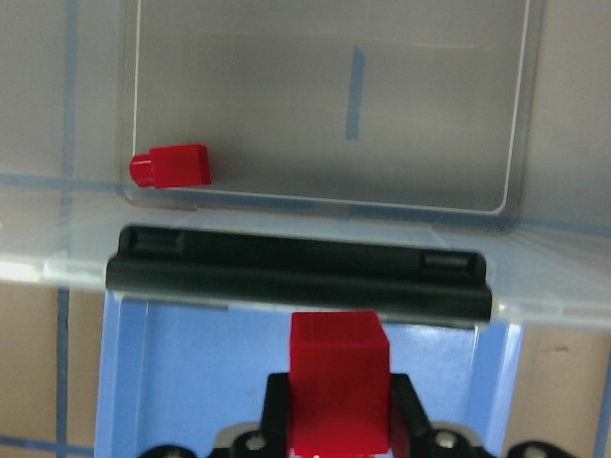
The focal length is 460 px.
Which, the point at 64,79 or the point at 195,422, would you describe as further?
the point at 195,422

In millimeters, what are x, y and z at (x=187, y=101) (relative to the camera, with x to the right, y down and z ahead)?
(-96, -104, 375)

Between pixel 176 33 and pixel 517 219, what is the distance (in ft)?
1.036

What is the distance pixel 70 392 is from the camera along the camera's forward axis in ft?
1.353

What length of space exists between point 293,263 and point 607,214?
29.5 cm

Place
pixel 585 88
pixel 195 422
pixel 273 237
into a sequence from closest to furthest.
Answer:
pixel 273 237 → pixel 585 88 → pixel 195 422

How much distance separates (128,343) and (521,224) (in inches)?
13.47

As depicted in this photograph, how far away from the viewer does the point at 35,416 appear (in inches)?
16.44

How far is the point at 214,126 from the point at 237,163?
3.5cm

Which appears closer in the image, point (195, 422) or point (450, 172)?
point (450, 172)

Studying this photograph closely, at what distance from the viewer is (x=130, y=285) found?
0.217 metres

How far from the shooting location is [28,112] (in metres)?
0.384

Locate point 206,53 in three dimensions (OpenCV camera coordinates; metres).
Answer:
(-0.079, -0.142, 0.370)

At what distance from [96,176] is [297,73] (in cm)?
18.8

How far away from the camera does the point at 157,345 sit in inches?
15.81

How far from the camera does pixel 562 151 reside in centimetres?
36.5

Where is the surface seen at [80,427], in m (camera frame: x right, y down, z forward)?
(-0.204, 0.181, 0.416)

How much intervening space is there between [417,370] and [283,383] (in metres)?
0.276

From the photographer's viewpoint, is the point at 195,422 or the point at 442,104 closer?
the point at 442,104

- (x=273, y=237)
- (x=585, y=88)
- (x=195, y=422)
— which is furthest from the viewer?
(x=195, y=422)

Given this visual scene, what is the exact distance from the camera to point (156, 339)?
401mm

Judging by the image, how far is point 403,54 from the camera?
1.193ft

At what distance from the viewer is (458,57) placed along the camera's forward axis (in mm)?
362
